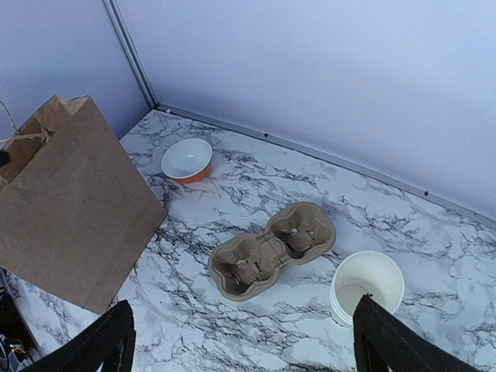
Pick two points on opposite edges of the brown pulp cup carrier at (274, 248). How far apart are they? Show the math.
Physical span ≈ 21.3 cm
Edge pixels: (215, 282), (328, 218)
Apparent span = √((328 − 215)² + (282 − 218)²) = 130 px
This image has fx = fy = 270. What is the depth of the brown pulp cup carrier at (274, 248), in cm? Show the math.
Depth = focal length × physical span ÷ apparent span = 270 × 21.3 ÷ 130 = 44.2 cm
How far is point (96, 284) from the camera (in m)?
0.403
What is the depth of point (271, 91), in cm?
56.2
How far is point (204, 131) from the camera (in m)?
0.701
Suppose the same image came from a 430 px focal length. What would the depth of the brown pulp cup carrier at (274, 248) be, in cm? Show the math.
Depth = focal length × physical span ÷ apparent span = 430 × 21.3 ÷ 130 = 70.5 cm
